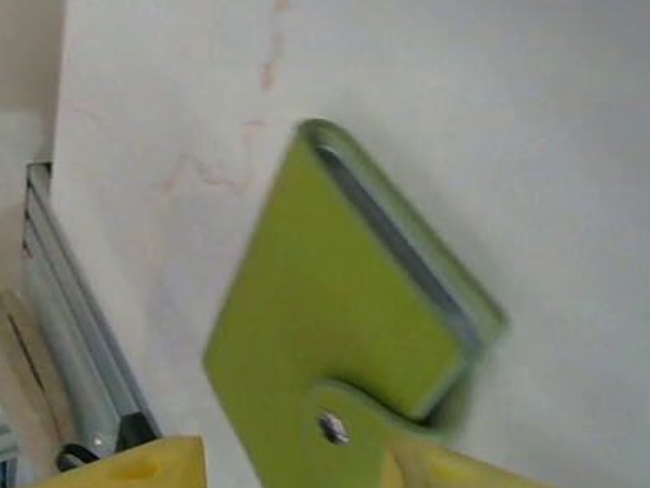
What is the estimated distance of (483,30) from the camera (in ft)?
0.468

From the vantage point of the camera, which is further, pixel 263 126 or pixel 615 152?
pixel 263 126

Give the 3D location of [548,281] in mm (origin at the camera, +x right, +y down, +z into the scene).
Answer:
(46, 8, 139)

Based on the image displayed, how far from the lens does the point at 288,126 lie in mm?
204

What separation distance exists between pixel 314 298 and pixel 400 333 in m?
0.032

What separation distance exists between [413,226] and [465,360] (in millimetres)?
37

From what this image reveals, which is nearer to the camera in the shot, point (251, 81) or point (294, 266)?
point (294, 266)

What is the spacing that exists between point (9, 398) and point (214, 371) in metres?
0.268

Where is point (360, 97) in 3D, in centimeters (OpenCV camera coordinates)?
(0.9, -3.9, 17.6)

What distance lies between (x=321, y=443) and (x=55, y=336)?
12.78 inches

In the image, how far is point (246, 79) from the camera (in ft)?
0.722

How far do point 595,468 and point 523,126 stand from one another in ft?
0.234

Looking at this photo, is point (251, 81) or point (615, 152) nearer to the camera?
point (615, 152)

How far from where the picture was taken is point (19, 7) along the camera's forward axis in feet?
1.268

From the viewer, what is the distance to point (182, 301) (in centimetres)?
28.4

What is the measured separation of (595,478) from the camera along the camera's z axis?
0.136m

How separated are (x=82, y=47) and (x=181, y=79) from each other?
117mm

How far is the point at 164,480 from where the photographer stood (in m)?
0.076

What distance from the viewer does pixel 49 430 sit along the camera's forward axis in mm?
401

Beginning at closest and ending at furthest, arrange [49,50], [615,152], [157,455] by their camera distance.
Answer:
[157,455] < [615,152] < [49,50]

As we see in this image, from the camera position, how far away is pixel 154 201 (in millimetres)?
293

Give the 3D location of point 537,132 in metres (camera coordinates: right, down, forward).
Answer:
(0.043, -0.023, 0.136)

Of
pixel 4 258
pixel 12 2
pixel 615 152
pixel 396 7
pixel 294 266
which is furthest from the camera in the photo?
pixel 4 258
